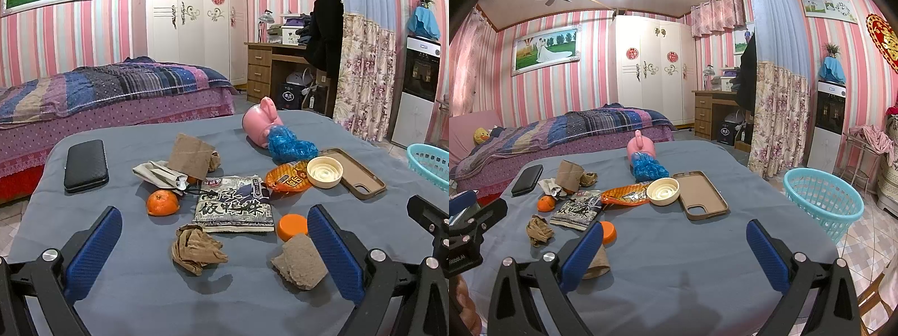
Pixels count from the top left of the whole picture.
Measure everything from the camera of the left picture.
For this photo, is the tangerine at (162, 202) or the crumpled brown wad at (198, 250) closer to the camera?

Going with the crumpled brown wad.

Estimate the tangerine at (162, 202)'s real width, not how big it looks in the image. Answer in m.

0.043 m

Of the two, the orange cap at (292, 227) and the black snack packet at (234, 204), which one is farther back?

The black snack packet sits farther back.

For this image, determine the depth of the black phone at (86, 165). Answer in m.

That's 0.356 m.

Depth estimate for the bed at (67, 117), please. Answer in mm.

About 948 mm from the camera.

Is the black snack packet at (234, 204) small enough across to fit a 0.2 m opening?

yep

